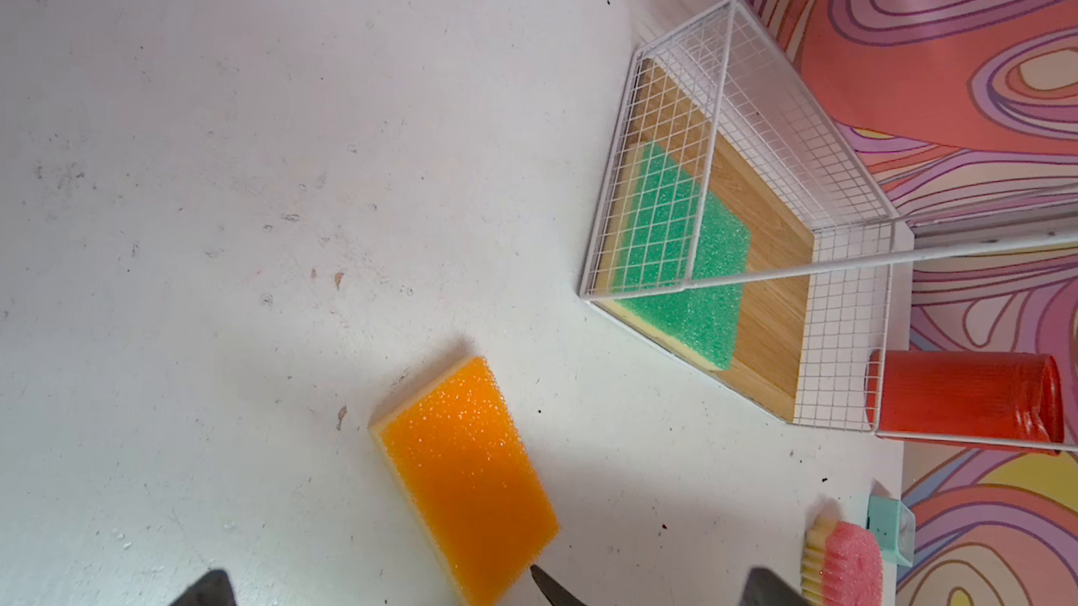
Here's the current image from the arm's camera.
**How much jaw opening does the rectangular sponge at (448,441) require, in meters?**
0.070 meters

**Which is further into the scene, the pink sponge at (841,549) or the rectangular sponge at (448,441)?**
The pink sponge

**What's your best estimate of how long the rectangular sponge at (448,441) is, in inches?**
4.6 inches

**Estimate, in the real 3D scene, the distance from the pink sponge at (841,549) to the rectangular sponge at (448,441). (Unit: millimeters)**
452 millimeters

